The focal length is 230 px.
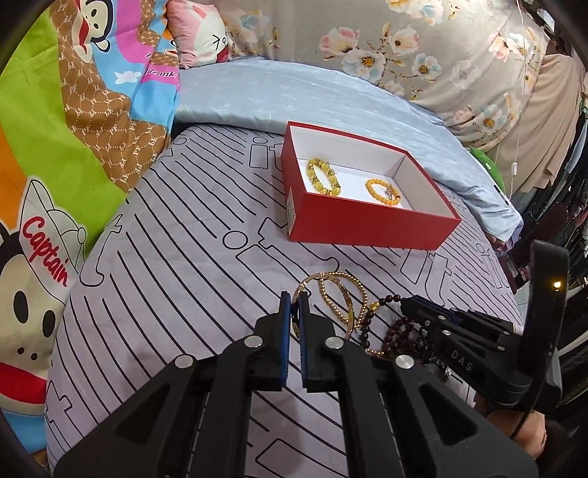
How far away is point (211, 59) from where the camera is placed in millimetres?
653

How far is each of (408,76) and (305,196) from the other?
4.006 ft

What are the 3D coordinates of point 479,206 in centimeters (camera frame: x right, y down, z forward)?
(55.2, -9.6, 49.9)

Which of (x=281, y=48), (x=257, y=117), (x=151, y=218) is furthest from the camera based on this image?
(x=281, y=48)

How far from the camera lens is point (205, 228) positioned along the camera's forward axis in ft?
0.74

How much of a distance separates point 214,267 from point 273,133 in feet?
1.00

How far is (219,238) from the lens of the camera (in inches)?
8.75

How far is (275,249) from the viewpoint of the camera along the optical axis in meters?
0.23

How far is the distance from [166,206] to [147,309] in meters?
0.12

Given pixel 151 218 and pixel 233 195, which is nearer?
pixel 151 218

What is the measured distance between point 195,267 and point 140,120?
0.33m

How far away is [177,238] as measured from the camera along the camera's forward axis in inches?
8.19

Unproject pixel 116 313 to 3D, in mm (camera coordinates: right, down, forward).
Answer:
(-154, 64, 143)

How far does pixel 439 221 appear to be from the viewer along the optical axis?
240 millimetres

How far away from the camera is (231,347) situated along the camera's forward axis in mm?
75

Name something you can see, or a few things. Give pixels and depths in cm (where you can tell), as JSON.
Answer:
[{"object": "light blue pillow", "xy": [312, 96], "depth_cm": 55.6}, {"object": "thin gold bangle", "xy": [350, 316]}, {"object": "open red box", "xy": [367, 224], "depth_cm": 23.3}, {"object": "colourful cartoon blanket", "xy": [55, 128]}, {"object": "striped grey sheet", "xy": [165, 276], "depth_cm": 18.0}]

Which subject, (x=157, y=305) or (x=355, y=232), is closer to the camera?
(x=157, y=305)

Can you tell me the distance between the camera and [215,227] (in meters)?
0.23
